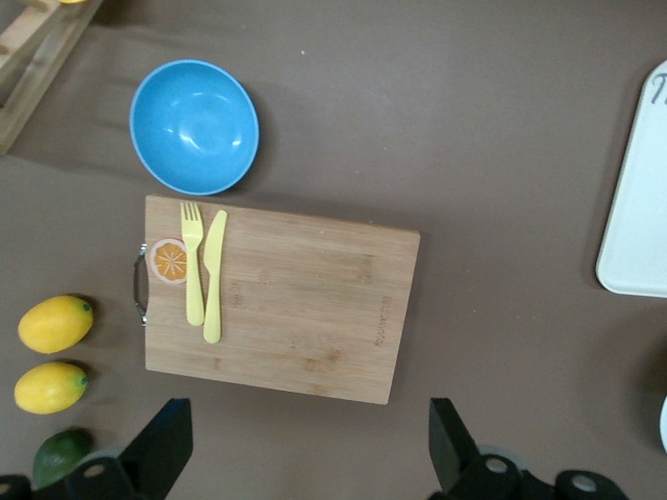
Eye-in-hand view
How far is pixel x=70, y=376 from me, looking through this camera? -> about 52.0cm
How far is pixel x=641, y=339 from me, looking through this camera? -> about 51.1cm
How far is pixel x=155, y=257 from me, looking through this camera? -> about 49.1cm
